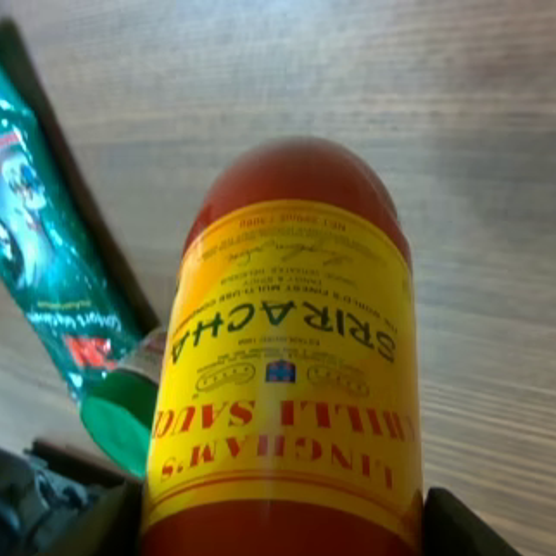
the yellow sriracha label real width (centimetres): 5
